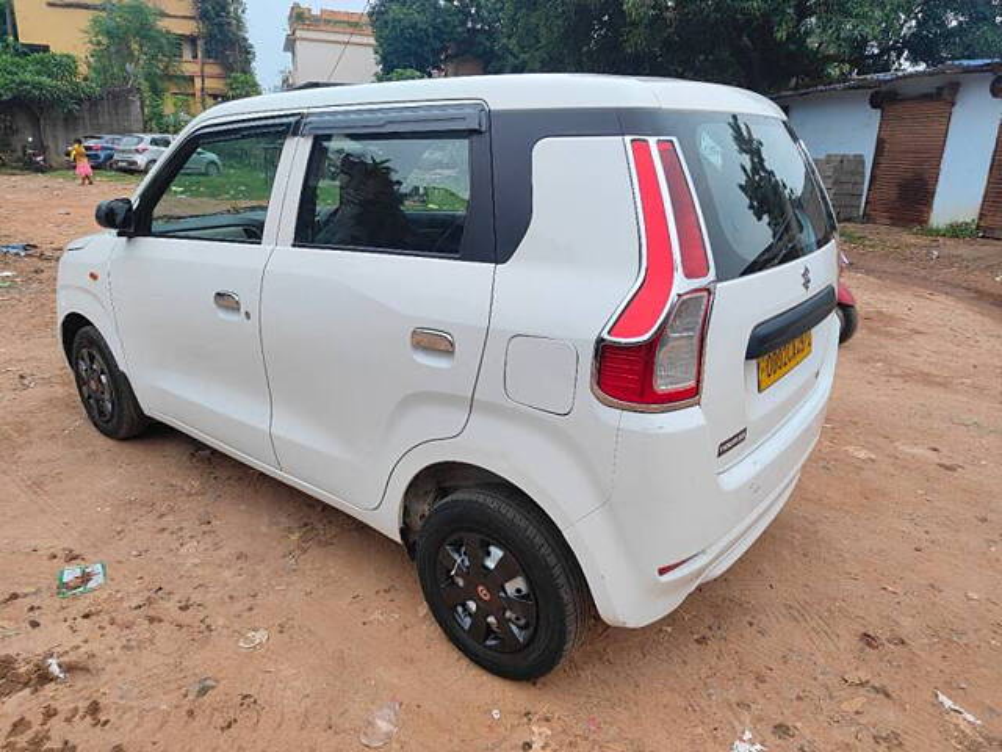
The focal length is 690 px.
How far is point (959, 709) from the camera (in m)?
2.15
